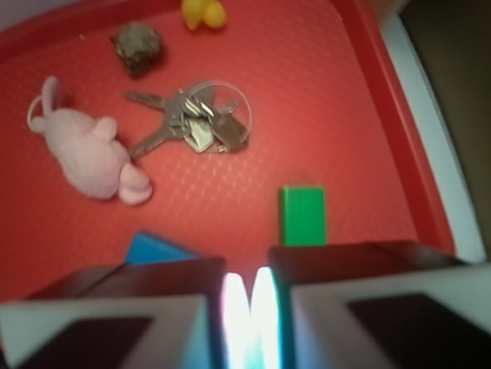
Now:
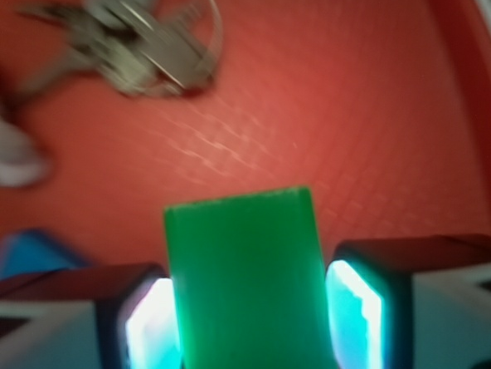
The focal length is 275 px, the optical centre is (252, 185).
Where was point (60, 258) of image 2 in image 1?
[165, 244]
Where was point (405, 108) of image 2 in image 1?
[357, 157]
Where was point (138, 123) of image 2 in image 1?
[205, 168]
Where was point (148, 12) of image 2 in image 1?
[211, 106]
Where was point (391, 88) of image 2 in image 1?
[348, 145]
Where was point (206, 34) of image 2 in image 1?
[242, 117]
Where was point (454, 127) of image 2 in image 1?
[388, 167]
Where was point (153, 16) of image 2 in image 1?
[214, 108]
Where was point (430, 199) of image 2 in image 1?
[372, 209]
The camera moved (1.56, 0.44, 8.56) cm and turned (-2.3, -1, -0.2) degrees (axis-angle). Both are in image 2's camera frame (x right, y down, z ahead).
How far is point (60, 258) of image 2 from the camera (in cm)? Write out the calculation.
Same point in image 1: (165, 244)
Lens distortion: too large to triangulate
Depth by eye ~ 9.5 cm
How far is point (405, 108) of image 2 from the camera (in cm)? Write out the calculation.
Same point in image 1: (357, 157)
Lens distortion: too large to triangulate
Depth by eye ~ 11.7 cm
